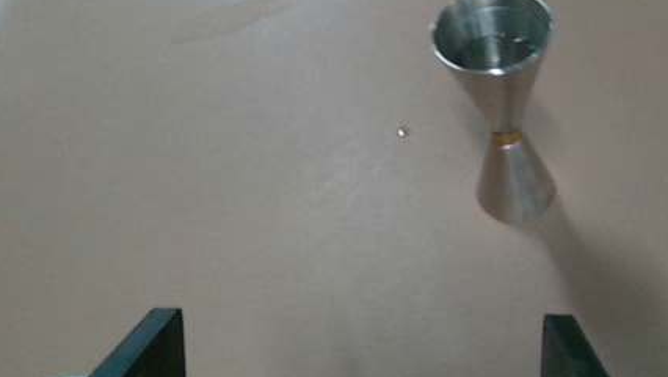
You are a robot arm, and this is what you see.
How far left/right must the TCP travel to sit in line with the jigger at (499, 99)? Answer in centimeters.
right by 4.9 centimeters

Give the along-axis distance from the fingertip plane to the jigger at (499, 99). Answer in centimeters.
~8.5 centimeters

